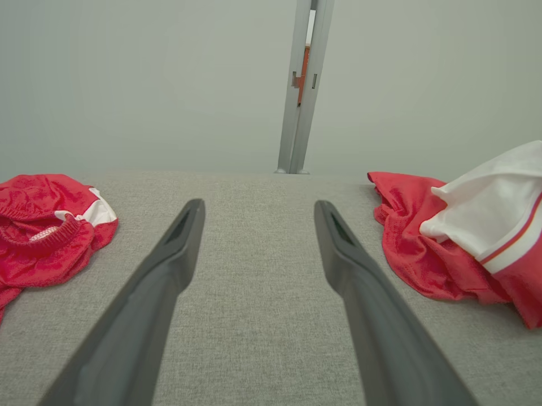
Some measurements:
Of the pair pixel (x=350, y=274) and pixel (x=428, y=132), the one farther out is pixel (x=428, y=132).
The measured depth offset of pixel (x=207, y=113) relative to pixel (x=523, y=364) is four hundred sixty-three millimetres.
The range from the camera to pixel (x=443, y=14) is six hundred fifty millimetres.
